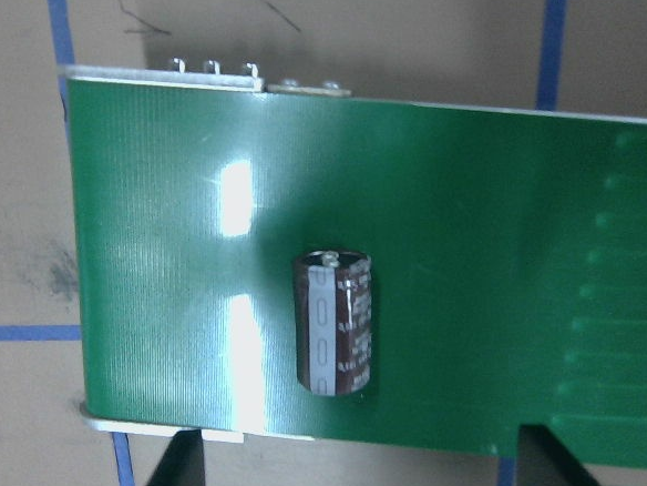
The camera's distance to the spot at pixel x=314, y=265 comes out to 19.7 centimetres.
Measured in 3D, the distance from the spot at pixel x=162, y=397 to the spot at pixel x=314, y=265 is 9.4 centimetres.
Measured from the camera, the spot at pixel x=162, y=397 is 22.4 centimetres away.
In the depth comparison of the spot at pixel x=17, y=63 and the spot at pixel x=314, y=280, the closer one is the spot at pixel x=314, y=280.
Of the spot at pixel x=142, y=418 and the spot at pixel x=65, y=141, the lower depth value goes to the spot at pixel x=142, y=418.
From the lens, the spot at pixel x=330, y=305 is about 19.8 centimetres away.
